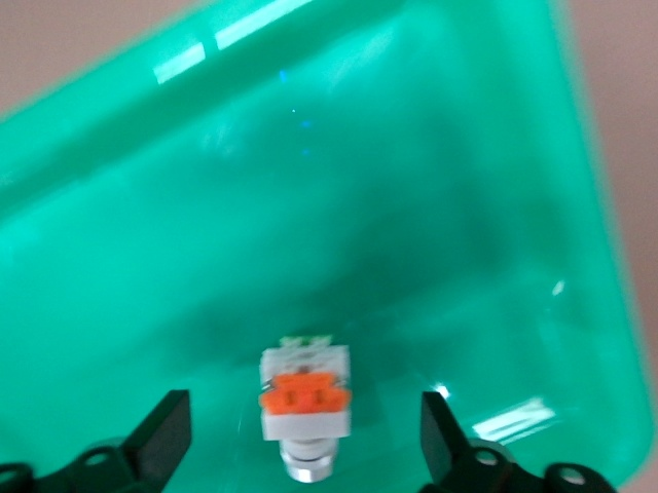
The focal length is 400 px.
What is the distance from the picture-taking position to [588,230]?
0.485ft

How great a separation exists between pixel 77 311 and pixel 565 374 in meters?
0.236

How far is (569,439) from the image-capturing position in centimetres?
20.2

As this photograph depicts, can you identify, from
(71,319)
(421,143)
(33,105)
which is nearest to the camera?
(33,105)

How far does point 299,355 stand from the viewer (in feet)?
0.561

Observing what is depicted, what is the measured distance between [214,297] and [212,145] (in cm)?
6.7

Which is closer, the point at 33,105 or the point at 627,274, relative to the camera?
the point at 33,105

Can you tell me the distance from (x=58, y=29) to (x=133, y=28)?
26 millimetres

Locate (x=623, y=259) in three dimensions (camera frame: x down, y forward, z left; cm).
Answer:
(0.4, 18.2, -13.4)

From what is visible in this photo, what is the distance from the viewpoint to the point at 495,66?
14.2 cm

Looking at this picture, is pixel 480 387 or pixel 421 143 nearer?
pixel 421 143

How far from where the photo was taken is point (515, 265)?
180 mm

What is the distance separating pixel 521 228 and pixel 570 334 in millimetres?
57

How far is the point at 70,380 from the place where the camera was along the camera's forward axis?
0.629 feet

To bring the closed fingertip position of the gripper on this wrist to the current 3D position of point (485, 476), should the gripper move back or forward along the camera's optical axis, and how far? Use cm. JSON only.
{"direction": "back", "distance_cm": 6.7}

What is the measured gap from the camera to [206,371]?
7.61 inches

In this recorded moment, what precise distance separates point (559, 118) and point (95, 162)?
17.2 cm

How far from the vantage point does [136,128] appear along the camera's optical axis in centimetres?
14.7

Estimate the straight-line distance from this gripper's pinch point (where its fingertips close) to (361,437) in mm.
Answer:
65

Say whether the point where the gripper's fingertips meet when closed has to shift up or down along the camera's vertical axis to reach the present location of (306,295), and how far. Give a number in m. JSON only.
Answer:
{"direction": "up", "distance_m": 0.042}

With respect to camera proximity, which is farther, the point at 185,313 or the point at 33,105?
the point at 185,313

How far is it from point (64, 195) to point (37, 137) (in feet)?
0.118

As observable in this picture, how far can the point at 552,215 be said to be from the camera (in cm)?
15.5

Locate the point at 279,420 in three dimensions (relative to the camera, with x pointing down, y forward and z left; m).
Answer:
(0.071, 0.167, 0.022)

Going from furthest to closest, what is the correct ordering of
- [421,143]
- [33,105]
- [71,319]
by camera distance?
[71,319], [421,143], [33,105]

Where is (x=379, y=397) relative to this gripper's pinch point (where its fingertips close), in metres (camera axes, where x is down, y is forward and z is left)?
(0.013, 0.038, -0.035)

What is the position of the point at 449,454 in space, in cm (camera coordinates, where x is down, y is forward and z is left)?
(5.8, 11.4, -3.4)
